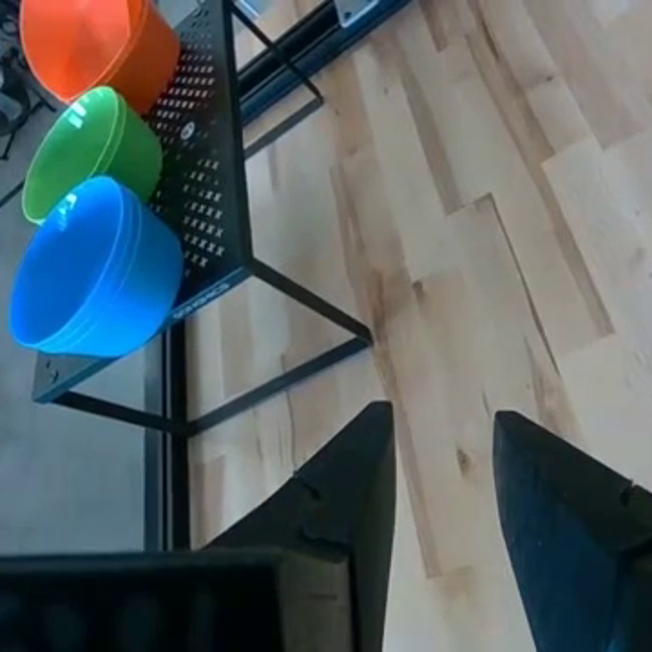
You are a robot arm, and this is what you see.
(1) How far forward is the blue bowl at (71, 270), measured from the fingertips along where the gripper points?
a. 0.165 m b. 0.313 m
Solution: b.
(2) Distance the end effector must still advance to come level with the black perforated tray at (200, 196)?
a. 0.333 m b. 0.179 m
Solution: a.
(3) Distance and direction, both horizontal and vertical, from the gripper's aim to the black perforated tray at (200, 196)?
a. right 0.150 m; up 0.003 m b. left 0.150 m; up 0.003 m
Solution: b.
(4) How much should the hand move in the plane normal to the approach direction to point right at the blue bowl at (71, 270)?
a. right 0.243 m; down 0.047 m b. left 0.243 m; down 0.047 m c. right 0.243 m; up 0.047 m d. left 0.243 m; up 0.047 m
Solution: b.
